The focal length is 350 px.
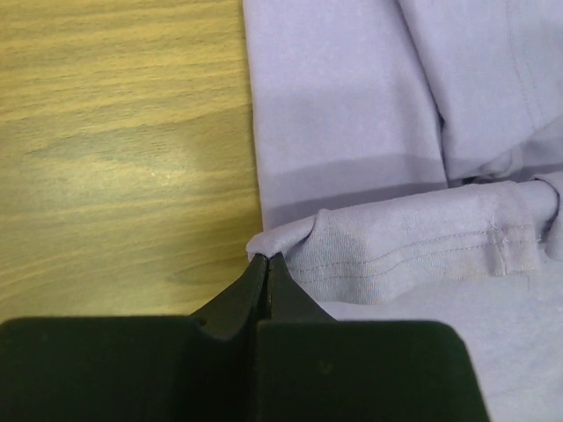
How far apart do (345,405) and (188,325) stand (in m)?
0.017

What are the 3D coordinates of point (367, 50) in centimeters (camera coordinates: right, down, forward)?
(4.2, -8.3, 17.2)

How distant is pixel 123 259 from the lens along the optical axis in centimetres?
17.6

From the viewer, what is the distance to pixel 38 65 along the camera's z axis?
0.155m

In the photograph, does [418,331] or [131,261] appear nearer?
[418,331]

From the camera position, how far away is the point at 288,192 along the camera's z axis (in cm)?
17.7

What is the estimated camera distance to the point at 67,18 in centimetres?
15.4

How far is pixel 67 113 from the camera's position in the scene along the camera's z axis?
16.0 centimetres

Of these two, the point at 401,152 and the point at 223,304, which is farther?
the point at 401,152

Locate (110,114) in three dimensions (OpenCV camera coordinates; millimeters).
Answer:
(-83, -48, 163)

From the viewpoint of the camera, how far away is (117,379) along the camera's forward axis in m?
0.030

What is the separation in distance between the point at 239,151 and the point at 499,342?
19.3 cm

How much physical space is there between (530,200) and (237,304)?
0.463 ft

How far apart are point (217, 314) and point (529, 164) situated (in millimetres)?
194

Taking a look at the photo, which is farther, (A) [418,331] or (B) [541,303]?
(B) [541,303]

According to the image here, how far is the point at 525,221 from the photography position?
0.149 meters

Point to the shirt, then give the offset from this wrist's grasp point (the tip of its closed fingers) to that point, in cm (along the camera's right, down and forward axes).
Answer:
(352,105), offset (4.1, -7.5, 2.6)

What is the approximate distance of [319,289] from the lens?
0.155 m
